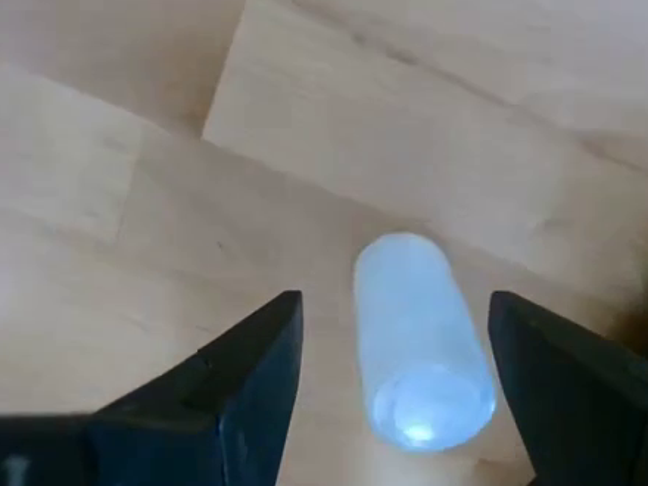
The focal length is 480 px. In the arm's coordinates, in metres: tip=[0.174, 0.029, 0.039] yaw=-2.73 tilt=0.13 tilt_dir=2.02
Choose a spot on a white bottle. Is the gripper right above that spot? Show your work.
White bottle: at (423, 360)
Spot straight below the gripper: (394, 204)
Offset right in the image ~ 0.003 m
Offset up in the image ~ -0.008 m
Image right, in the arm's axes = (cos(yaw), sin(yaw)) = (cos(-2.73), sin(-2.73)) = (-0.916, -0.400)
Image up, in the arm's axes = (-sin(yaw), cos(yaw)) = (0.400, -0.916)
Move = offset right * image right + offset up * image up = 0.003 * (-0.916, -0.400) + (-0.008) * (0.400, -0.916) = (-0.006, 0.006) m
Goal = tip + move = (0.174, 0.029) + (-0.006, 0.006) = (0.168, 0.035) m
Distance to move = sqrt((-0.006)**2 + 0.006**2) = 0.008 m
Lined up (within 0.02 m)? 0.008 < 0.02, so yes
